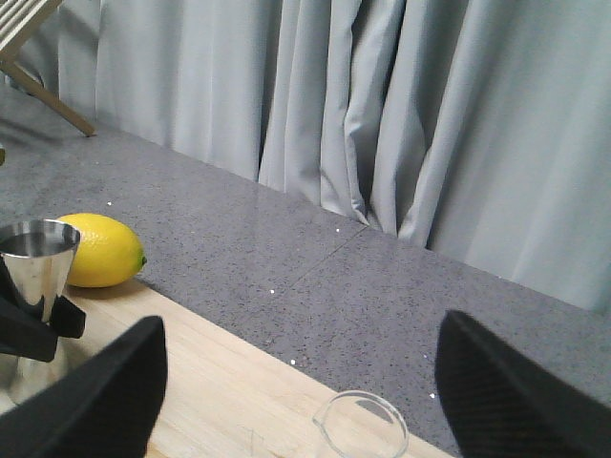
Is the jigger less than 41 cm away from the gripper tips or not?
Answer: Yes.
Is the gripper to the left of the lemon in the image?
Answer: No.
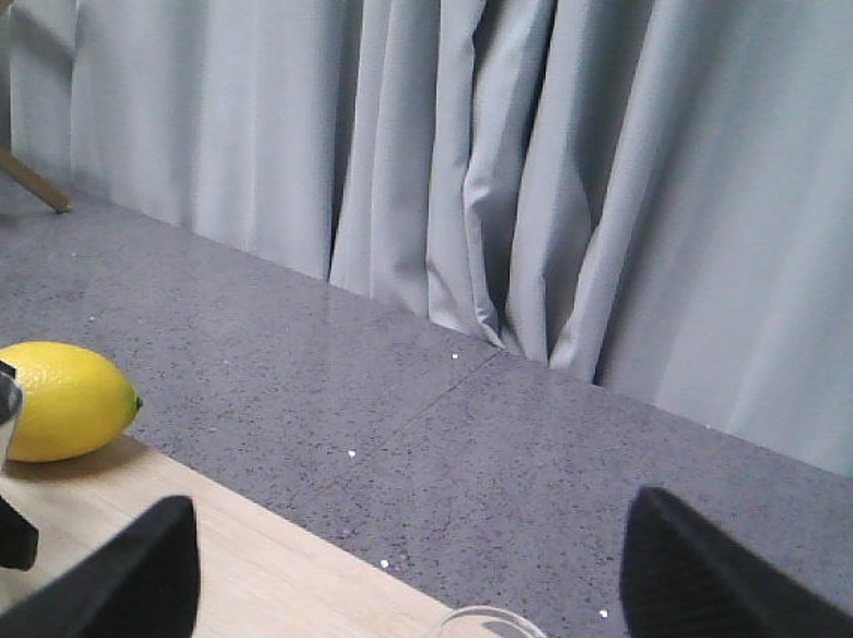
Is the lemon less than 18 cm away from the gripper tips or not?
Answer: No.
